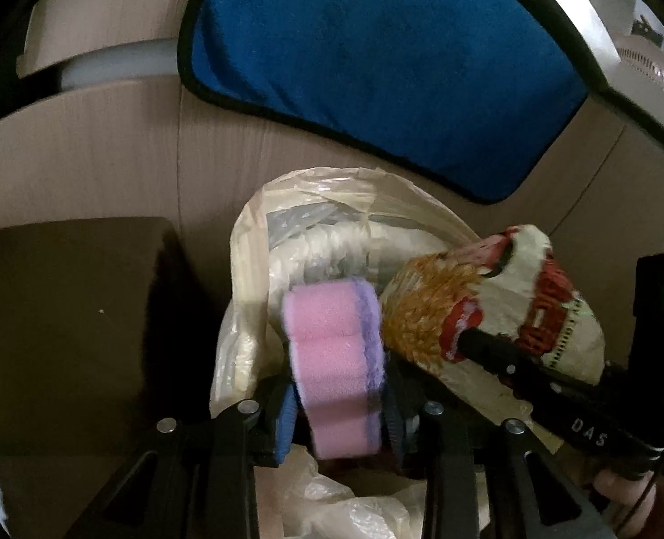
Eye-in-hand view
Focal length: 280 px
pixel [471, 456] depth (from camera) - 5.0 cm
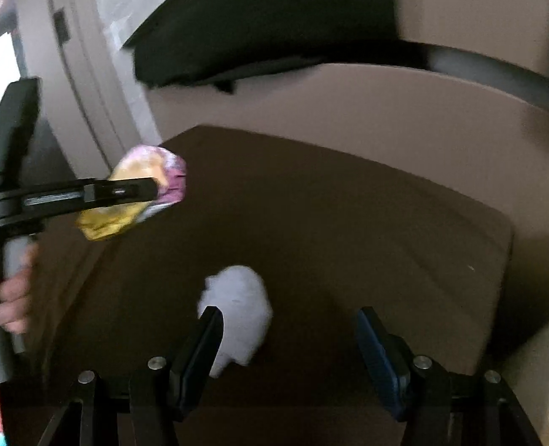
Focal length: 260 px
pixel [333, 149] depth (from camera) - 31.4 cm
